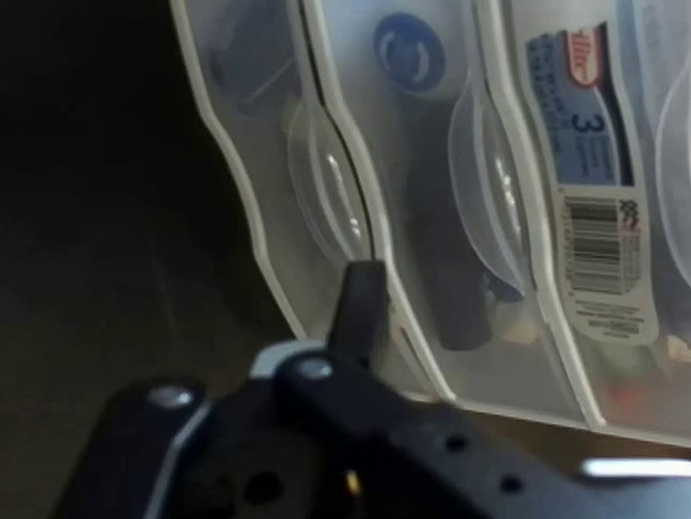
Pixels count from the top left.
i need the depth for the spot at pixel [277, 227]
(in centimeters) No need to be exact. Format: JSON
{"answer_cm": 27}
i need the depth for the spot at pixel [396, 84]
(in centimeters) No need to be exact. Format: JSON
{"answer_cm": 21}
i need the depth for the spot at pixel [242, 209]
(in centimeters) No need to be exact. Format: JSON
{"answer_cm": 28}
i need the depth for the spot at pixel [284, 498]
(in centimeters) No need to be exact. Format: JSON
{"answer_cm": 12}
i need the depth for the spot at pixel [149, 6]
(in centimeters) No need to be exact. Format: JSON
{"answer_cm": 25}
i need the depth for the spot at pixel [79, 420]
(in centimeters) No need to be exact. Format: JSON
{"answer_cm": 24}
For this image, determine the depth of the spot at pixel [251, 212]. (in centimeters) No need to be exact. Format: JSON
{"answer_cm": 28}
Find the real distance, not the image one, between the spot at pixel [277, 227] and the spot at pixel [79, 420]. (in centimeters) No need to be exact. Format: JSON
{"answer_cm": 8}
